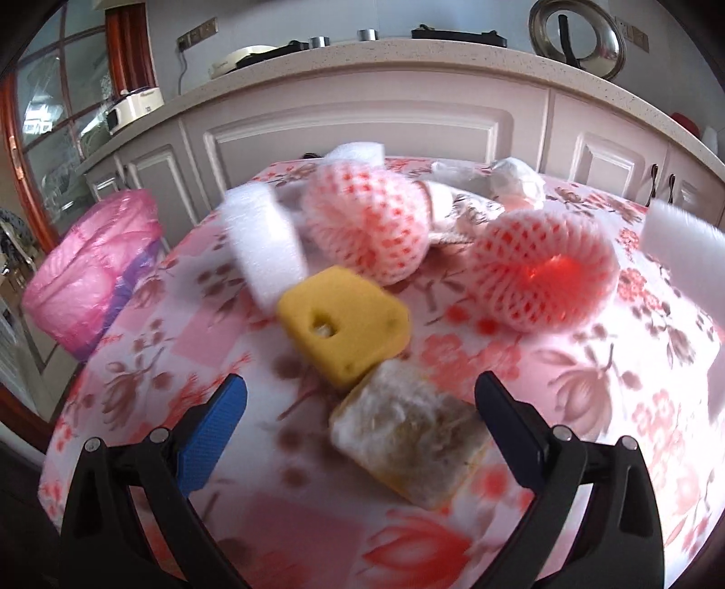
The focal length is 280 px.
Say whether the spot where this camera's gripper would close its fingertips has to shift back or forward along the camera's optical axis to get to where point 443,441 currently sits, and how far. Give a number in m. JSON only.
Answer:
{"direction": "back", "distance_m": 0.035}

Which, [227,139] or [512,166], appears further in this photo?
[227,139]

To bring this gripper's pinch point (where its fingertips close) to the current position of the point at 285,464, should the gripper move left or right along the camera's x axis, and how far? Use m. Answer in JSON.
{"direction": "left", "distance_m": 0.038}

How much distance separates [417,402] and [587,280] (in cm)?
11.2

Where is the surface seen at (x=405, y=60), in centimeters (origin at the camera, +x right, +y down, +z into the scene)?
(6.4, -34.8, 29.5)

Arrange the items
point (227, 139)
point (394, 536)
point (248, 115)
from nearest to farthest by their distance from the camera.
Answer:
point (394, 536) < point (248, 115) < point (227, 139)

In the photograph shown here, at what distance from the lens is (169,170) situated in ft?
1.853

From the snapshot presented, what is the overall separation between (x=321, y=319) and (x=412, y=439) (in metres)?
0.079

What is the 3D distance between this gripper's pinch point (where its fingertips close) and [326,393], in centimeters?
3.1

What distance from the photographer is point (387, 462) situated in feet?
0.317

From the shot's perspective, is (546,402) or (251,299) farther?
(251,299)

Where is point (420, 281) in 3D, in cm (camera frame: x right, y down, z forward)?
(4.3, -1.2, 20.2)

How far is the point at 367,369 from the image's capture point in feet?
0.416

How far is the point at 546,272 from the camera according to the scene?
0.432ft

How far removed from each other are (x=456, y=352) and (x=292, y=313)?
0.316 feet

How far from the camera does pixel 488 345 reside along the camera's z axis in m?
0.158

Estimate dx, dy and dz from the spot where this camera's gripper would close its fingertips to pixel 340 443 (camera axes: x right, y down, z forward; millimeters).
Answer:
(-9, 25, -26)

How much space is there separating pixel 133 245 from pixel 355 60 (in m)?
0.396

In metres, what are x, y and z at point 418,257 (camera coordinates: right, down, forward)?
(0.035, -0.025, 0.169)

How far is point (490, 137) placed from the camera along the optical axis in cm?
37.2

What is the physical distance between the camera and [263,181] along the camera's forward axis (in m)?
0.396

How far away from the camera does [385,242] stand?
16.3 centimetres

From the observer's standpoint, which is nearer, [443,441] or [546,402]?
[443,441]

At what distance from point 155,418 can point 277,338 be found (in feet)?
0.353

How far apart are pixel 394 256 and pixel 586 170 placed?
1.531 ft

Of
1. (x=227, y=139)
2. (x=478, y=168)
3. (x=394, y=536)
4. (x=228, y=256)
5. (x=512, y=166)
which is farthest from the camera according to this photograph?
(x=227, y=139)

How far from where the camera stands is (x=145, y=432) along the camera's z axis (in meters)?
0.129
